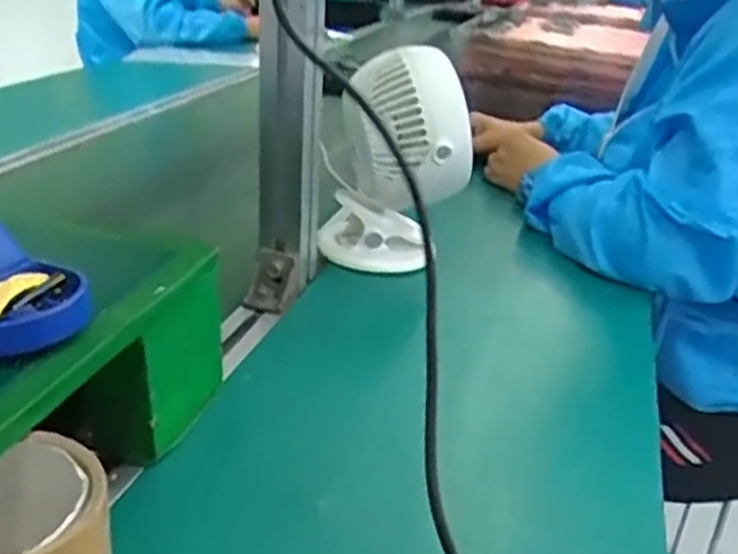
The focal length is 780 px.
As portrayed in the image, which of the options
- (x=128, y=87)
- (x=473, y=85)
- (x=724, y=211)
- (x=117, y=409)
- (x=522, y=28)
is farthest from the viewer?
(x=128, y=87)

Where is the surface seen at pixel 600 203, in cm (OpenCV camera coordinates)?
(22.7, -7.2, 76.3)

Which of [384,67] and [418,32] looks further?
[418,32]

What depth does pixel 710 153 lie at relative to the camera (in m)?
0.656

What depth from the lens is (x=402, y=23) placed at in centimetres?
118.2

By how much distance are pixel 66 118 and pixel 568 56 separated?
1643mm

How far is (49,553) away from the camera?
0.944 ft

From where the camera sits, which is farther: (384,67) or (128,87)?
(128,87)

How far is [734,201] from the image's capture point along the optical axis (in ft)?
2.128

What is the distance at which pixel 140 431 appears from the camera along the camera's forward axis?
454 millimetres

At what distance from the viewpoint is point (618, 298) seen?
0.725 metres

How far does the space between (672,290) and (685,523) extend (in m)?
0.361

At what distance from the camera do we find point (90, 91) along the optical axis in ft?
6.637

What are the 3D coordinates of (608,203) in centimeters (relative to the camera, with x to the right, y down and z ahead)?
(23.2, -7.1, 75.3)

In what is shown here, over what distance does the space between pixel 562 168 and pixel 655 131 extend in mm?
112

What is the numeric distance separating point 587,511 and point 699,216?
273 millimetres

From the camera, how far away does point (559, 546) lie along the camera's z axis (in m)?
0.702

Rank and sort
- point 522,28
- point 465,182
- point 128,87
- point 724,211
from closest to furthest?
point 724,211, point 465,182, point 522,28, point 128,87

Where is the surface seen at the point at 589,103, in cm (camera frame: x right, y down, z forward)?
(31.9, -25.0, 112.3)

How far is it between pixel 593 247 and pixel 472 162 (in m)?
0.147

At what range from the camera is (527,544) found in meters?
0.701

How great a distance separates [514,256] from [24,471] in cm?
53.9
